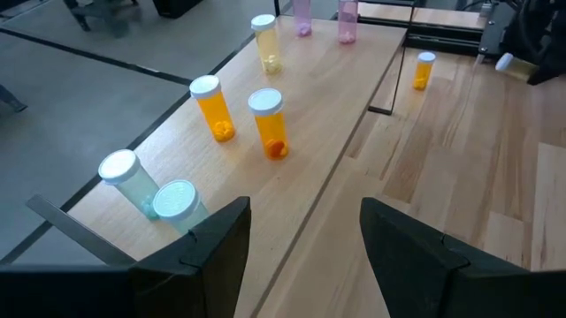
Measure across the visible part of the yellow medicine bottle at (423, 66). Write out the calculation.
Real size ≈ 6.1 cm
Opposite edges: (417, 88), (428, 52)
Size in pixels = √((428 - 417)² + (88 - 52)²) = 38 px
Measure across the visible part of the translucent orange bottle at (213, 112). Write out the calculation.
Real size ≈ 6.3 cm
Opposite edges: (201, 76), (223, 141)
Size in pixels = √((223 - 201)² + (141 - 76)²) = 69 px
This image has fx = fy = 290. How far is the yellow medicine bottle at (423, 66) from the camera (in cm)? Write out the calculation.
Distance = focal length × real size / size in pixels = 290 × 6.1 / 38 = 46.6 cm
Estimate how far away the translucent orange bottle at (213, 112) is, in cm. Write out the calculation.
Distance = focal length × real size / size in pixels = 290 × 6.3 / 69 = 26.5 cm
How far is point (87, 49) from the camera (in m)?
2.716
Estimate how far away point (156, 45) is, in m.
2.580
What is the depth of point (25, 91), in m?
2.363
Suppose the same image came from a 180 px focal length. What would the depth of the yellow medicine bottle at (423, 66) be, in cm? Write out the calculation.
Distance = focal length × real size / size in pixels = 180 × 6.1 / 38 = 28.9 cm
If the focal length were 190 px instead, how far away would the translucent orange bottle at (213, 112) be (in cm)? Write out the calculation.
Distance = focal length × real size / size in pixels = 190 × 6.3 / 69 = 17.3 cm
